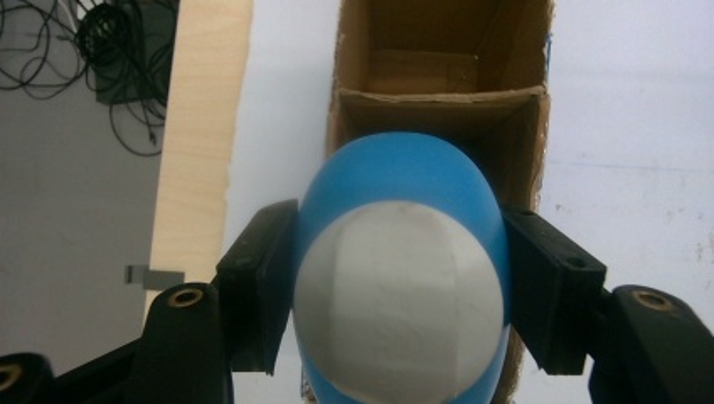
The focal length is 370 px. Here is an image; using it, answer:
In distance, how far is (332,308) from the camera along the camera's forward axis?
0.068 meters

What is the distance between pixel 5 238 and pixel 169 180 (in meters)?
1.232

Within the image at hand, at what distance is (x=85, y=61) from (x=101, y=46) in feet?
0.316

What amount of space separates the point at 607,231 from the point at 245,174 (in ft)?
1.087

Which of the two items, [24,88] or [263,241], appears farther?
[24,88]

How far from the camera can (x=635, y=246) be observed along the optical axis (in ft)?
1.025

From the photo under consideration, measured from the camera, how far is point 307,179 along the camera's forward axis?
0.343m

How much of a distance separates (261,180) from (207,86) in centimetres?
11.3

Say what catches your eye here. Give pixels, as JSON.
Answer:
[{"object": "cross divider", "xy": [438, 100]}]

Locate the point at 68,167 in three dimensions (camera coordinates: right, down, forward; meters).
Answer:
(-0.916, -0.111, 1.147)

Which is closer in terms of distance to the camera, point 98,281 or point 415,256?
point 415,256

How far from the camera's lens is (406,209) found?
76mm

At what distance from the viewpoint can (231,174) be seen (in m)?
0.353

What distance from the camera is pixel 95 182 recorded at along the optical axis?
1131 millimetres

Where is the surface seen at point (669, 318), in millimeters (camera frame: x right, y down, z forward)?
(52, 20, 61)

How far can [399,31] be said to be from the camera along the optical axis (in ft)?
0.964

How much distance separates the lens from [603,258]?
12.38 inches

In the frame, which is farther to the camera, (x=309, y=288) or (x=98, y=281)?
(x=98, y=281)
